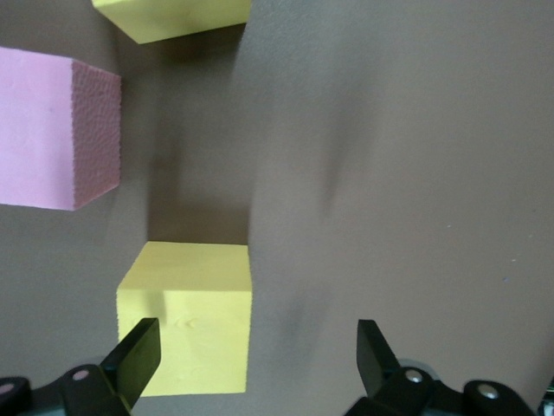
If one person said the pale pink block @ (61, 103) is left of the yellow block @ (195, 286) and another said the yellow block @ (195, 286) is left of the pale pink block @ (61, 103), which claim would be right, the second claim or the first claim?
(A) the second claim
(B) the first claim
B
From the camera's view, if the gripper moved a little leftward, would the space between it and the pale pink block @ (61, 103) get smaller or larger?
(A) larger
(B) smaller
B
